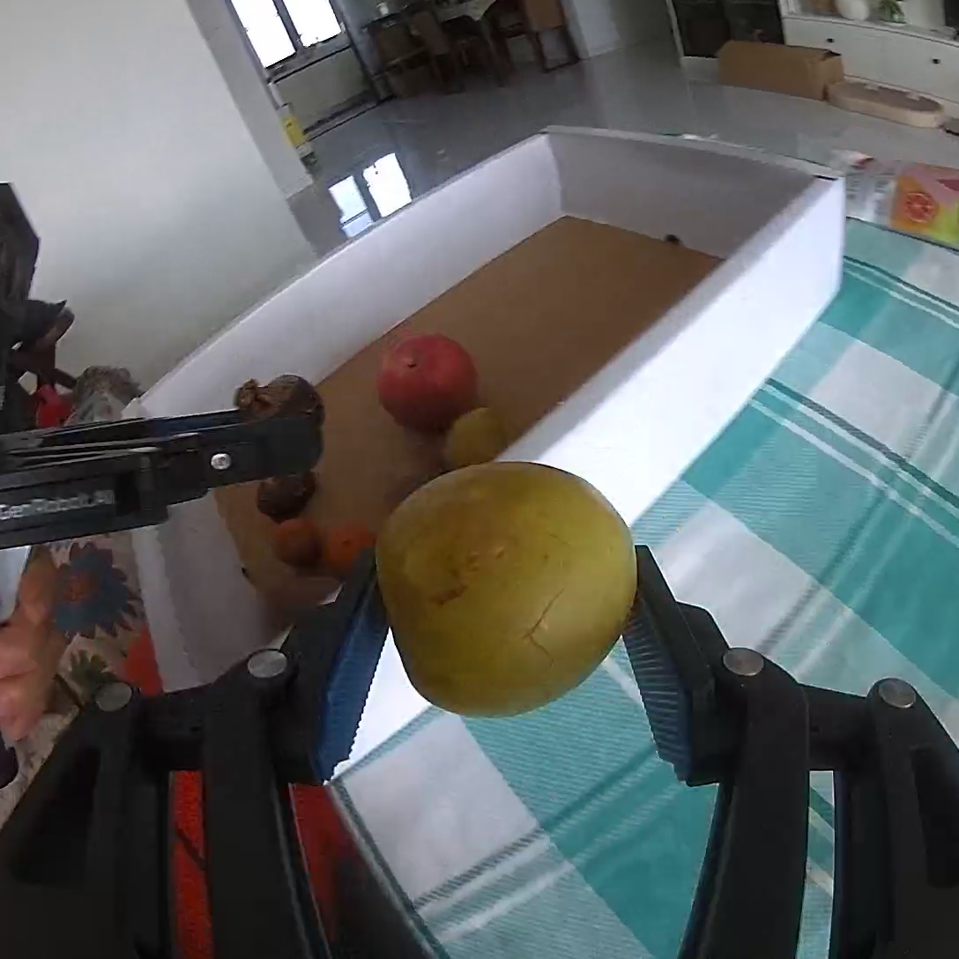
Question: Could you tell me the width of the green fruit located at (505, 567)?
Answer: 4.8 cm

